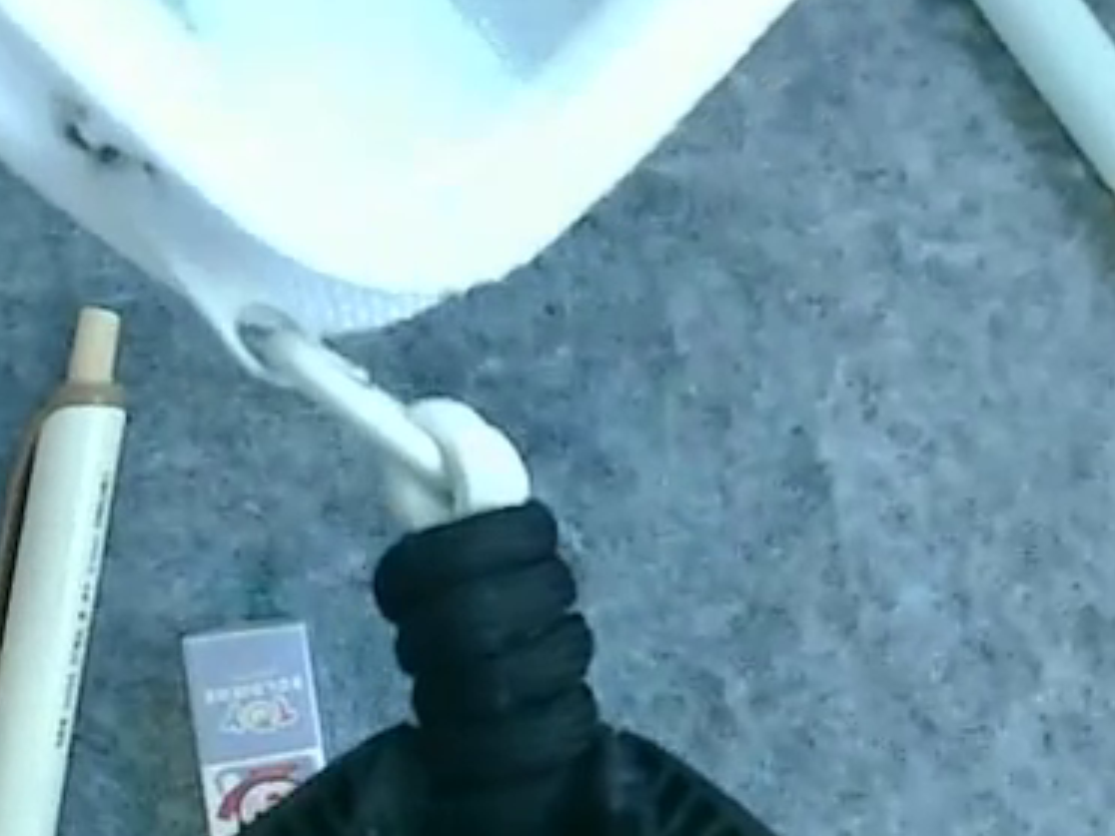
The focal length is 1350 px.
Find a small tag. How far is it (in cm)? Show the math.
Position in the image: (247, 672)
Edge pixels: (197, 741), (319, 724)
Span in pixels = √((319 − 197)² + (741 − 724)²) = 123 px
Physical span ≈ 1.7 cm
Depth = focal length × physical span / span in pixels = 1350 × 1.7 / 123 = 18.7 cm
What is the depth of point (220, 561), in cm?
19.1
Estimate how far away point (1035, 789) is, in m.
0.211
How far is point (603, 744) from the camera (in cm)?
12.5
